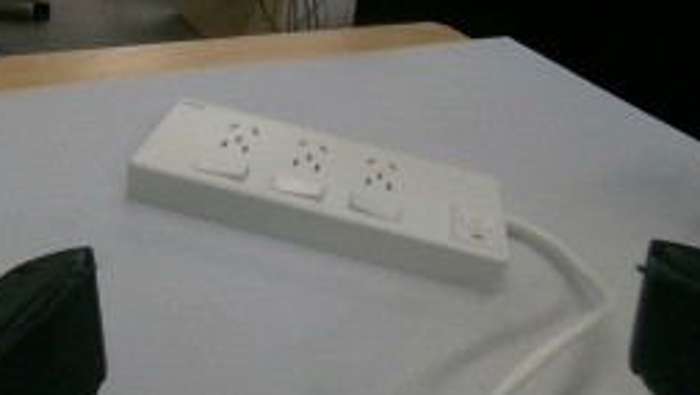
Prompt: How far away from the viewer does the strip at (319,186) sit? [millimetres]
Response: about 337mm

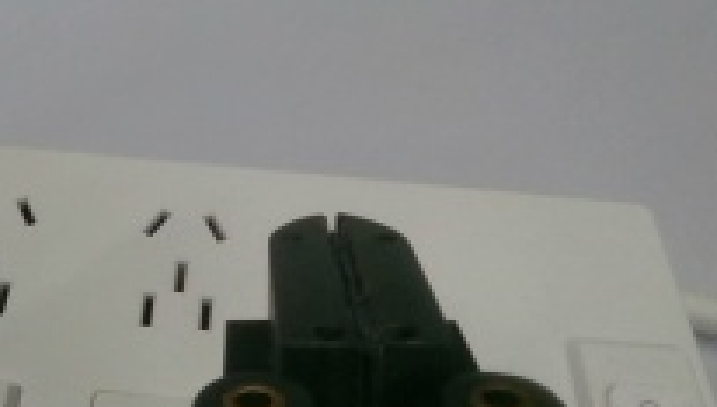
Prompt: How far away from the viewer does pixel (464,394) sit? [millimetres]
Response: about 75mm

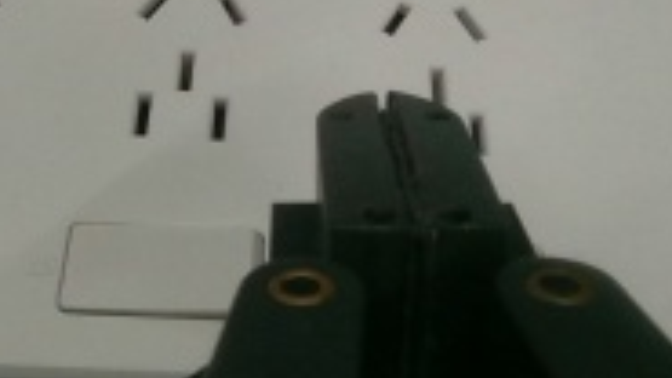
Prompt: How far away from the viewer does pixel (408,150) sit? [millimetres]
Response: about 93mm

